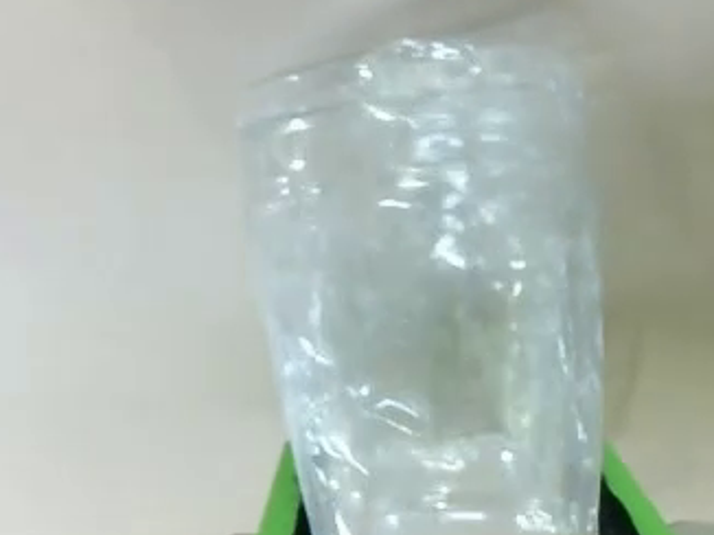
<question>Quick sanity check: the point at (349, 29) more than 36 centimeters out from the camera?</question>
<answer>No.</answer>
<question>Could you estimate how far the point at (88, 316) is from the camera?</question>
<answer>21.5 centimeters.</answer>
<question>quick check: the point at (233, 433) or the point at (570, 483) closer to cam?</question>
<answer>The point at (570, 483).</answer>
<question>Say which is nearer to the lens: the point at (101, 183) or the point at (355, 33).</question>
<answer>The point at (355, 33).</answer>
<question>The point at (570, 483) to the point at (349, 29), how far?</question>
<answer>9.8 centimeters.</answer>
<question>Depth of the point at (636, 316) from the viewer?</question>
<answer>15.9 centimeters.</answer>
